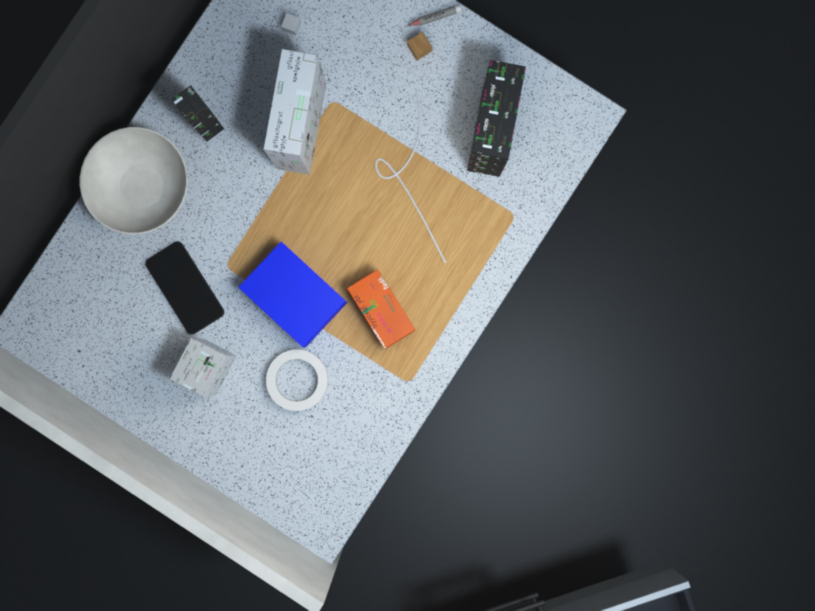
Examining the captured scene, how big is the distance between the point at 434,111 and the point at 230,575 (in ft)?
4.103

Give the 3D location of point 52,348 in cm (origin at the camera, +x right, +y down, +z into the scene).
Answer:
(-64.0, 7.7, 211.1)

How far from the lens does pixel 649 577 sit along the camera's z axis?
7.025ft

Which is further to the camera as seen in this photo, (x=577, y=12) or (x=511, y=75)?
(x=577, y=12)

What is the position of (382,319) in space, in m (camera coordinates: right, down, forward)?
(-0.044, 0.024, 2.039)

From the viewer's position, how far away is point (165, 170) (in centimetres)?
211.9

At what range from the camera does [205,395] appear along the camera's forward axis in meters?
1.990

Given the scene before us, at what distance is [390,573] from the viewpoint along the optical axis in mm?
2746

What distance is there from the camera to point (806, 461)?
2758 millimetres

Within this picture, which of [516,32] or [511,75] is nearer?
[511,75]

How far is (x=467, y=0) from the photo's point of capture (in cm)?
281.0

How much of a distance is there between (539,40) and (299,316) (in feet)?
3.672

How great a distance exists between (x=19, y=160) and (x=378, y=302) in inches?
25.02

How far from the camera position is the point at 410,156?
2.122 m

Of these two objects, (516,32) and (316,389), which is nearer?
(316,389)

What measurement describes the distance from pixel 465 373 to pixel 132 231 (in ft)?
3.216

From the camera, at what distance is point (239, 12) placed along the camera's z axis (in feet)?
7.019
